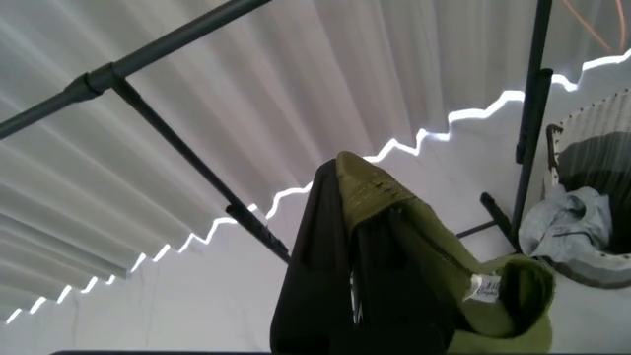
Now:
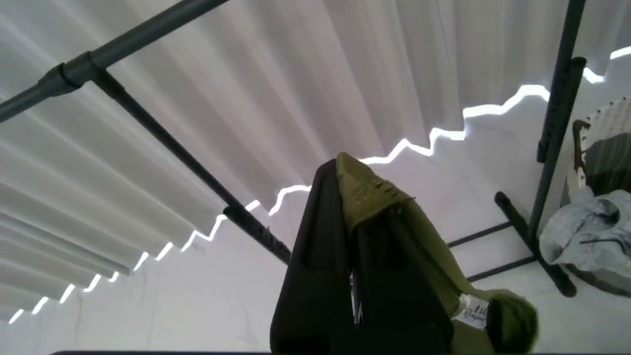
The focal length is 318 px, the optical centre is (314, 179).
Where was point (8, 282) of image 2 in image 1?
[4, 285]
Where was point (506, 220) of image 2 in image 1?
[490, 219]
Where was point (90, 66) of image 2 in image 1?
[111, 75]
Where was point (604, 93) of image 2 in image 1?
[576, 100]
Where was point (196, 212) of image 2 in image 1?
[193, 215]
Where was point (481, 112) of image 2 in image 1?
[466, 116]
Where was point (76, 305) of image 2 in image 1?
[73, 307]
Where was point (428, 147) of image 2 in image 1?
[415, 147]
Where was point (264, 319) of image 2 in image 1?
[263, 320]
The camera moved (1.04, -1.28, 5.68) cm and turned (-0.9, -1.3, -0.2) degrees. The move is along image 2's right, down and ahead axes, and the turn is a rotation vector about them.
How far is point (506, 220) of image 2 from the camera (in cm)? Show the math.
Match in image 1: (490, 219)
Lens distortion: small
Corrected for the turn = (490, 219) rotated by (0.9, 1.3, 0.2) degrees = (499, 215)
Disparity in x = 499 - 506 = -7 px, too small to triangulate
Depth by eye ≈ 119.4 cm
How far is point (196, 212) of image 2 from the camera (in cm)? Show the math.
Match in image 1: (193, 215)
Lens distortion: small
Corrected for the turn = (193, 215) rotated by (0.9, 1.3, 0.2) degrees = (201, 209)
Disparity in x = 201 - 196 = 5 px, too small to triangulate
Depth by eye ≈ 163.1 cm
